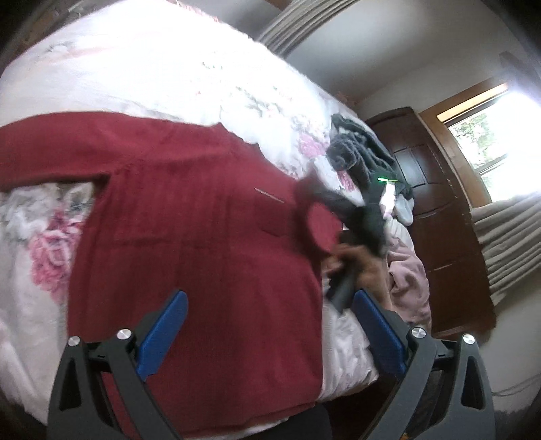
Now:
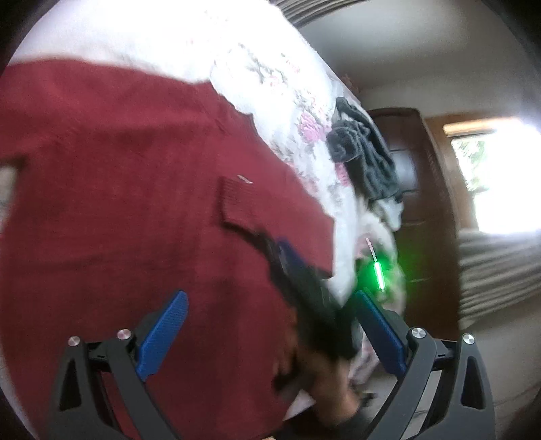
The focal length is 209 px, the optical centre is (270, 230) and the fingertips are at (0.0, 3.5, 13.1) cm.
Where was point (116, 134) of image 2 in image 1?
[165, 164]
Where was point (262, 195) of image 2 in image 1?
[275, 201]
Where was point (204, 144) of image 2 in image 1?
[226, 168]
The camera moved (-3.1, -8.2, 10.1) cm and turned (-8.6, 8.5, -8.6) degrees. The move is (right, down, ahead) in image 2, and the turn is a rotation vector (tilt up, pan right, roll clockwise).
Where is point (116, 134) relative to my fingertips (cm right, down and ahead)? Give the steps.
Match in image 1: (165, 164)
Lens distortion: too large to triangulate
Depth ≈ 17.5 cm
Right of the camera ≈ -18.0 cm
Down from the camera ≈ -11.2 cm
From the fingertips = (right, down, depth) − fingertips = (-18.0, -11.2, 17.5) − (0.0, 3.5, 13.1) = (-18.0, -14.7, 4.4) cm
If I closed now, would that point be between the fingertips? no
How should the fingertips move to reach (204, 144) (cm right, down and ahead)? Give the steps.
Match in image 1: (226, 168)
Lens distortion: too large to triangulate
Depth ≈ 28.8 cm
Right of the camera ≈ -10.0 cm
Down from the camera ≈ -13.1 cm
From the fingertips = (right, down, depth) − fingertips = (-10.0, -13.1, 28.8) − (0.0, 3.5, 13.1) = (-10.0, -16.6, 15.7) cm
If I closed now, would that point be between the fingertips? no
